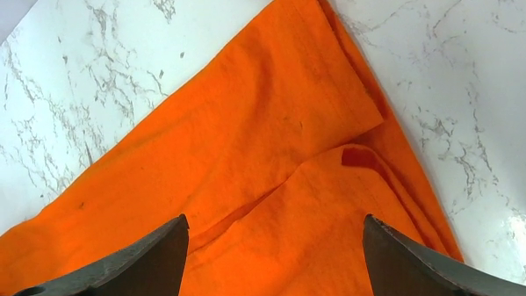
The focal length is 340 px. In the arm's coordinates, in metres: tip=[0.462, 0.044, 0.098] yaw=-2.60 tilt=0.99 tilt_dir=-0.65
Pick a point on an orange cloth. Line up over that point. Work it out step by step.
Orange cloth: pixel (279, 146)
Where the gripper would land: (336, 213)
Gap right in the image ≈ -0.040 m
Gap up in the image ≈ 0.045 m
Image right, in the arm's axes = (cos(yaw), sin(yaw)) = (cos(-2.60), sin(-2.60)) = (-0.857, -0.516)
Image up, in the arm's axes = (-sin(yaw), cos(yaw)) = (0.516, -0.857)
Move = gap right · image right + gap up · image up = -0.040 · (-0.857, -0.516) + 0.045 · (0.516, -0.857) = (0.057, -0.018) m
Goal = tip + move = (0.462, 0.044) + (0.057, -0.018) = (0.519, 0.026) m
Length of the move = √(0.057² + (-0.018)²) = 0.060 m
Lined up before moving (within 0.02 m)? 0.060 ≥ 0.02, so no
